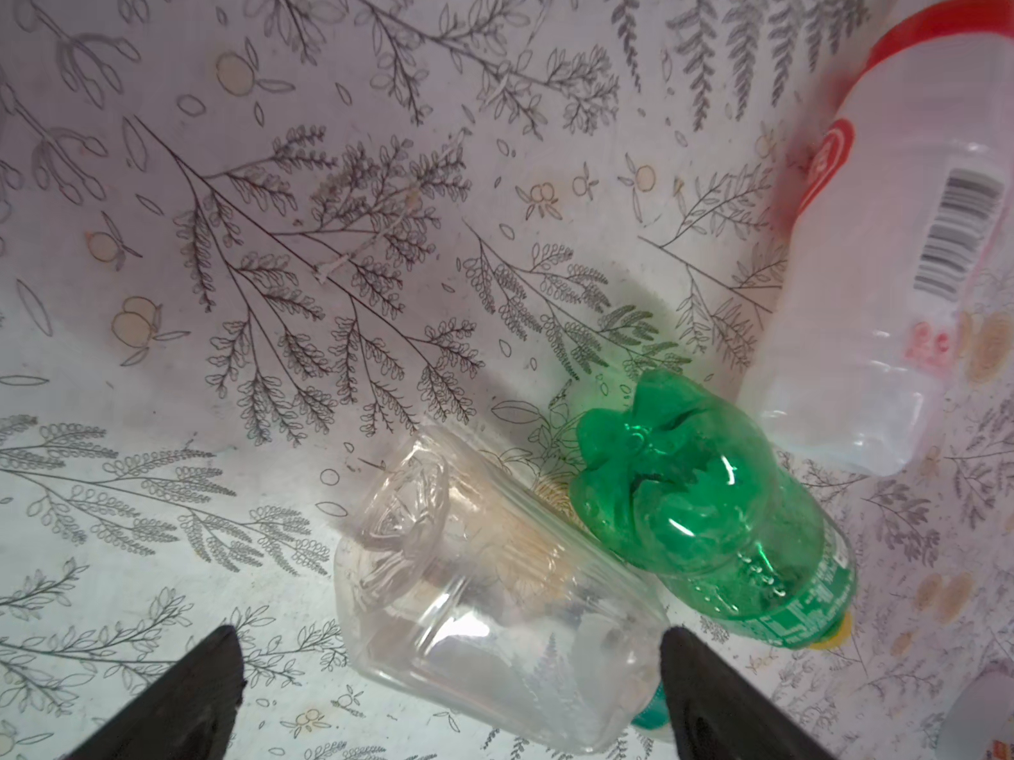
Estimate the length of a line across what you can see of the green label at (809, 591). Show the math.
Actual span ≈ 4.3 cm
Opposite edges: (756, 638), (851, 555)
Span in pixels = √((851 - 756)² + (638 - 555)²) = 126 px
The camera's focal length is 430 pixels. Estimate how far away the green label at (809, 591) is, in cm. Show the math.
Distance from the camera = focal length × actual span / span in pixels = 430 × 4.3 / 126 = 14.7 cm
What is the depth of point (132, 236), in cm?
11.5
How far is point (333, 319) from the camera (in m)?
0.14
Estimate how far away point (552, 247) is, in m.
0.15
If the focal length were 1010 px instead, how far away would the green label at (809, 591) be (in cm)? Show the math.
Distance from the camera = focal length × actual span / span in pixels = 1010 × 4.3 / 126 = 34.5 cm
